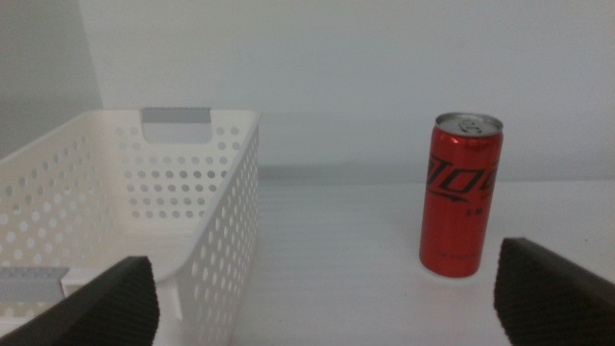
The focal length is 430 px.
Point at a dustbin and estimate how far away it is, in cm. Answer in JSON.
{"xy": [144, 192], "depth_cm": 46.4}
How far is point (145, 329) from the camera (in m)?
0.111
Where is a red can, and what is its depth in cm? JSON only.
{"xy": [461, 197], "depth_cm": 36.1}
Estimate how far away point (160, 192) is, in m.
0.462
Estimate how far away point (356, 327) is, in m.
0.374
